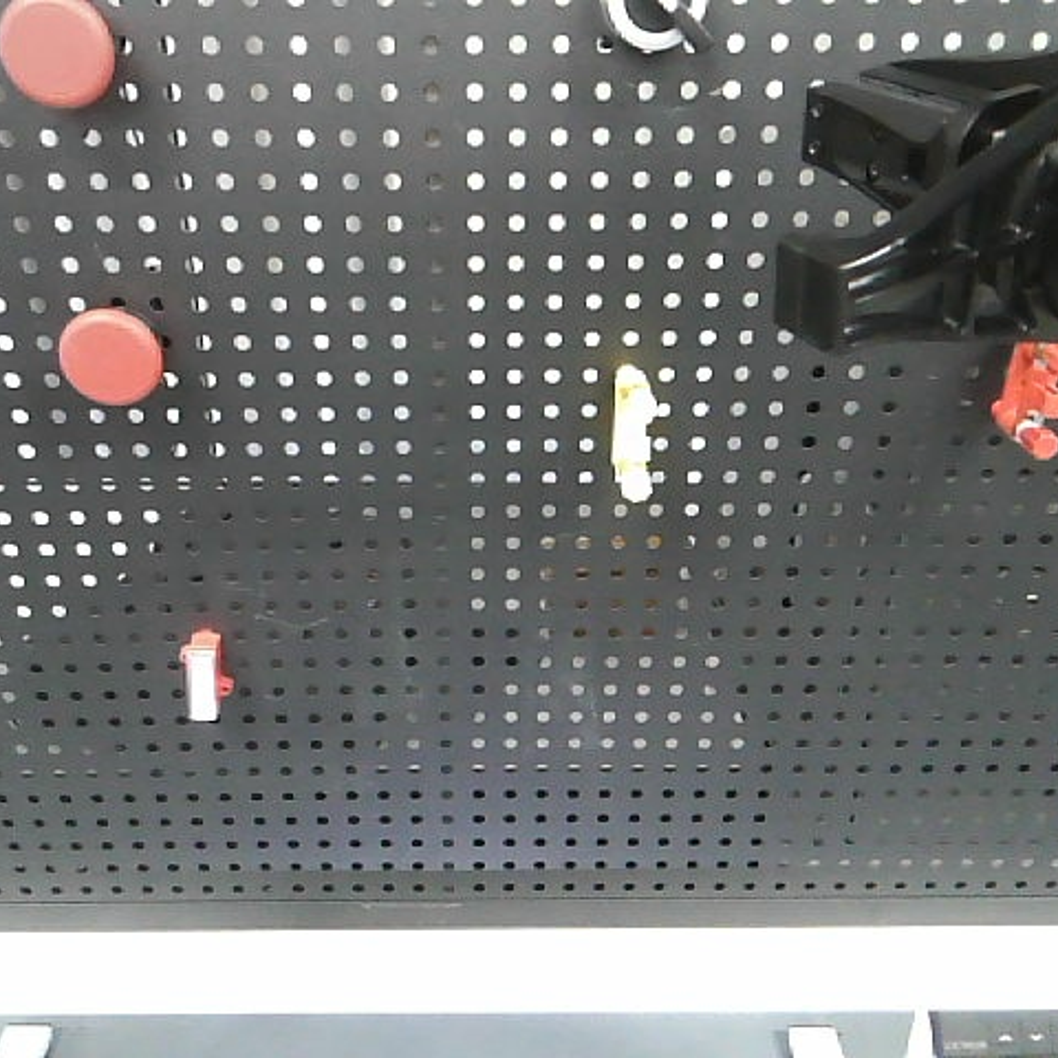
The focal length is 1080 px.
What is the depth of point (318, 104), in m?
0.402
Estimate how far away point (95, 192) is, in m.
0.415
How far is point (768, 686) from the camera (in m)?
0.516
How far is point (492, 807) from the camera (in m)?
0.550
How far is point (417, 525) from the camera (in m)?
0.482
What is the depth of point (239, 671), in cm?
50.9
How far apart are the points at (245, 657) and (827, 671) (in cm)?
27.5
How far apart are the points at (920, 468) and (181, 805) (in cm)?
38.8
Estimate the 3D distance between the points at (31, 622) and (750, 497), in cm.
33.1
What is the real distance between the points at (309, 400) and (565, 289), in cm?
11.5
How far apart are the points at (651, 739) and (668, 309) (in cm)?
21.1
